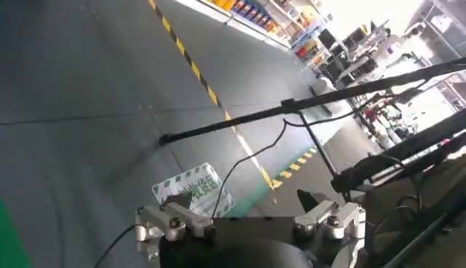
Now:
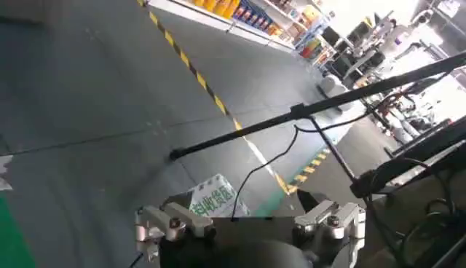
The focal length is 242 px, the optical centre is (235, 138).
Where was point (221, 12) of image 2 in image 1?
[221, 3]
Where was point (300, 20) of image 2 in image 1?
[298, 20]
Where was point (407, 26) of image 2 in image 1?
[400, 36]
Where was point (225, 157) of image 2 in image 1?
[213, 146]
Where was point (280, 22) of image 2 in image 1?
[279, 19]
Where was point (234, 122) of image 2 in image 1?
[224, 113]
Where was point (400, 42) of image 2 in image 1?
[392, 51]
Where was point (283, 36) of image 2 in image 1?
[280, 34]
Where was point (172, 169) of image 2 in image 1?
[161, 154]
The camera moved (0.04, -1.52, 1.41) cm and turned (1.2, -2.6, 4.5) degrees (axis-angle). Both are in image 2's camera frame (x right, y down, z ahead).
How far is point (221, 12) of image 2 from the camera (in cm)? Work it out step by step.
Same point in image 1: (221, 3)
Lens distortion: small
With the camera's turn undone = (221, 3) rotated by (-1.2, 2.6, -4.5) degrees = (222, 11)
Disparity in x = 222 - 221 = 1 px, too small to triangulate
Depth by eye ≈ 223.3 cm
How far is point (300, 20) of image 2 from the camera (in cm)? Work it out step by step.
Same point in image 1: (298, 20)
Lens distortion: small
With the camera's turn undone = (298, 20) rotated by (-1.2, 2.6, -4.5) degrees = (300, 20)
Disparity in x = 300 - 300 = 0 px, too small to triangulate
Depth by eye ≈ 365.0 cm
